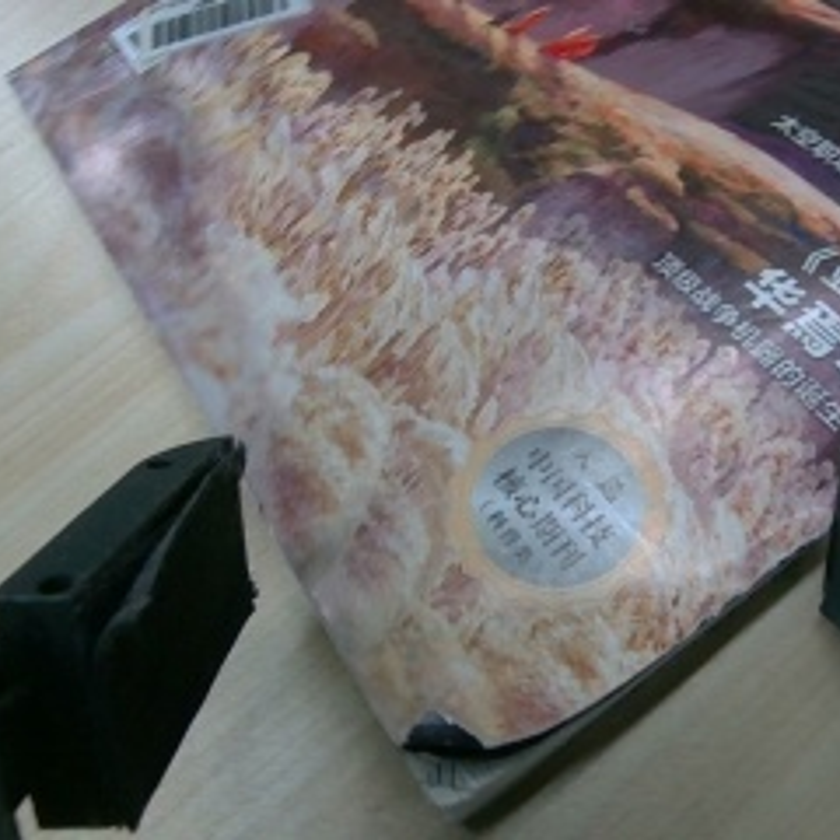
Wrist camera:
the silver round sticker width = 2.1 cm
the silver round sticker z-depth = 9.5 cm
camera range to the magazine = 11.1 cm
